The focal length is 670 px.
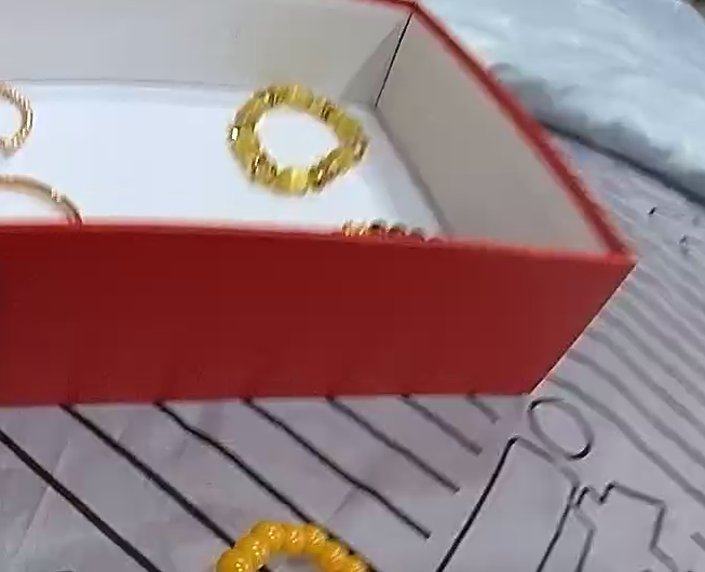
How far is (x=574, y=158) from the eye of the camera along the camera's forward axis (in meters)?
0.382

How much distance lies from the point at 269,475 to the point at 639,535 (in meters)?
0.131

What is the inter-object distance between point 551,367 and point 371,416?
6.7 centimetres

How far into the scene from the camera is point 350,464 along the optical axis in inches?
7.06

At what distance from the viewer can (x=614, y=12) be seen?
688 millimetres

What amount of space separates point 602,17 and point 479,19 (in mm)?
303

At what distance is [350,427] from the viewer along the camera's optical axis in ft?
0.617

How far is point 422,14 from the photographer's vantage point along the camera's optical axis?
29.5 cm

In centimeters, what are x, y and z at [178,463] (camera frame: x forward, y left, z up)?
(16.1, 4.4, -4.5)

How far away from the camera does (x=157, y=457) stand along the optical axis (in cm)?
16.0

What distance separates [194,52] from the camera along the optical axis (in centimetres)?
28.3

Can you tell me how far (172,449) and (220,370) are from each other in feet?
0.079

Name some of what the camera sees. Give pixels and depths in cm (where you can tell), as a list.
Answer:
- chunky yellow bracelet (297, 134)
- red box (189, 315): 14.8 cm

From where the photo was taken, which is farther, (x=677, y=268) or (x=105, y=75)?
(x=677, y=268)

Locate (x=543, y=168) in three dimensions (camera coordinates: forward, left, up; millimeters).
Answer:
(225, -67, 43)

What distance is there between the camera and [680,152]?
0.421 metres

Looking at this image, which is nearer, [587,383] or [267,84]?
[587,383]

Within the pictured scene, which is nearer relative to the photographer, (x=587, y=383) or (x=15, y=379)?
(x=15, y=379)
